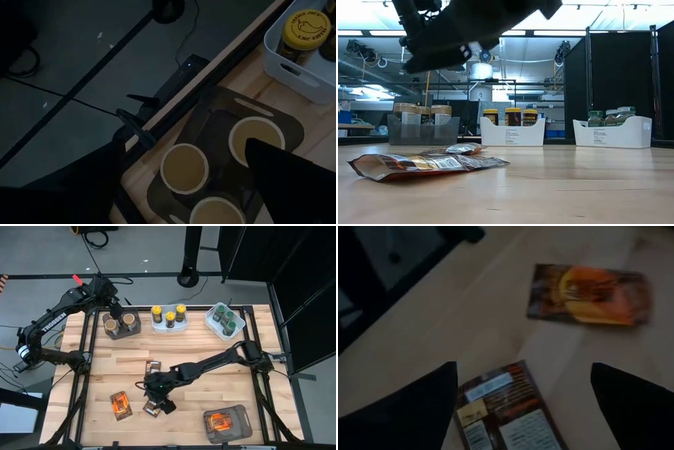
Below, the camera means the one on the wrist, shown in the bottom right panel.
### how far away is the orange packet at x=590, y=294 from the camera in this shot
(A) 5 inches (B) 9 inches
B

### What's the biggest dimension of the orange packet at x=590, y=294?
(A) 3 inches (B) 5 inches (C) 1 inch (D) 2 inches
B

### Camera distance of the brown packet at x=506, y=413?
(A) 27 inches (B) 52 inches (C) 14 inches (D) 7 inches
D

